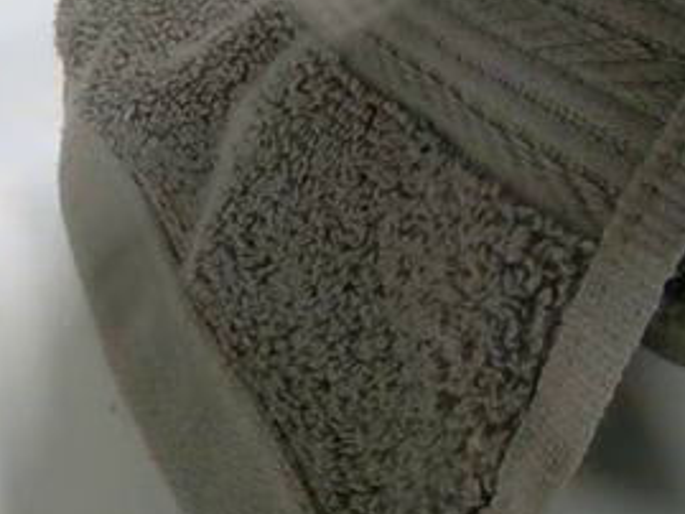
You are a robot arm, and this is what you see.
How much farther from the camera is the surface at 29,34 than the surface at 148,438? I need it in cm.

16.9 centimeters

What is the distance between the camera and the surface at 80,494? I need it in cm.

16.7 centimeters

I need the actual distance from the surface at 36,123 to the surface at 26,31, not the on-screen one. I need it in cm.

7.6 centimeters

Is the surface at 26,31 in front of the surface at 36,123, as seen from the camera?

no

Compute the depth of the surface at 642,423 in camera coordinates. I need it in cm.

15.1 centimeters

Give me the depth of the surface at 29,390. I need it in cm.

19.0 centimeters

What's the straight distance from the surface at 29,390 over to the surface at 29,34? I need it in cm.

18.6 centimeters

